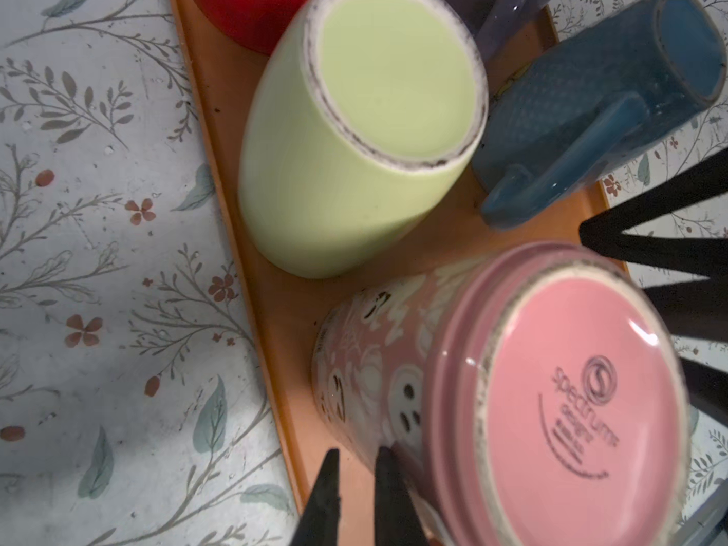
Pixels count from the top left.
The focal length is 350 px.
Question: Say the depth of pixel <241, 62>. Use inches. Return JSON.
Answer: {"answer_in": 7.3}

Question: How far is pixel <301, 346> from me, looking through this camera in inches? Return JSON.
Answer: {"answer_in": 7.0}

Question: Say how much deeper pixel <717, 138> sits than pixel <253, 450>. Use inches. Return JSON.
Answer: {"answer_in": 8.0}

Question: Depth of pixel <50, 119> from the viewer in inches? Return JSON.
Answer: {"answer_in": 6.0}

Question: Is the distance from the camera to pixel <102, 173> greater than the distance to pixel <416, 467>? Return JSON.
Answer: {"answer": true}

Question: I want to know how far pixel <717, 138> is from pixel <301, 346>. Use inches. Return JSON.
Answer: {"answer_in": 18.7}

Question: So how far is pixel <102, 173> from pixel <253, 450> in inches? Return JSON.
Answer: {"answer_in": 5.5}

